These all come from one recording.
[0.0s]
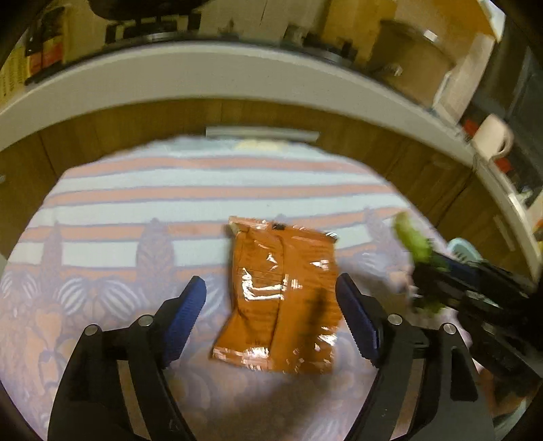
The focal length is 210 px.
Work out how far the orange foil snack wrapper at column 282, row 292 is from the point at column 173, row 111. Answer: 20.0cm
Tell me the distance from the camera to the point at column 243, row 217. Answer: 15.8cm
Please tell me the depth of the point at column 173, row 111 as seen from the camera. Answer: 17.7cm
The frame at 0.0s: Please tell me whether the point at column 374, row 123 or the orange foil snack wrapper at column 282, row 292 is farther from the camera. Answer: the point at column 374, row 123
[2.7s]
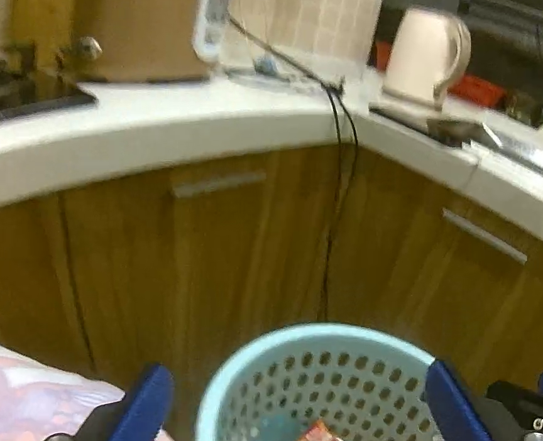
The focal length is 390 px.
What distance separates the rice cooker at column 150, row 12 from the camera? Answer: 46.9cm
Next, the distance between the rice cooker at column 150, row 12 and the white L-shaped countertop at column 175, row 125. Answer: 22.4cm
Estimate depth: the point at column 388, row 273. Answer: 62.9cm
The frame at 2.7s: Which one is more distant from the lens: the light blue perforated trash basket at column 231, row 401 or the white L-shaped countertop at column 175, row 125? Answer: the white L-shaped countertop
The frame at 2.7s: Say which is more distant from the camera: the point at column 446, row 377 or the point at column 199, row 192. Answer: the point at column 199, row 192
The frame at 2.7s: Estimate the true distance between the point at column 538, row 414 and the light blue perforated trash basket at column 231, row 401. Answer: 26.0cm
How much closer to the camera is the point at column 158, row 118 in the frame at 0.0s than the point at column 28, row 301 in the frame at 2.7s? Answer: 18.0cm
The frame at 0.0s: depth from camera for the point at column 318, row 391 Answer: 10.0cm
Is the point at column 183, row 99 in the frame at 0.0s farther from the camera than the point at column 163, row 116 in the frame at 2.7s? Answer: nope
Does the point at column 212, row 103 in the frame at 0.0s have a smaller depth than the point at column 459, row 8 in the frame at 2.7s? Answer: yep
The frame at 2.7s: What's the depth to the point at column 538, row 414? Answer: 11.9cm
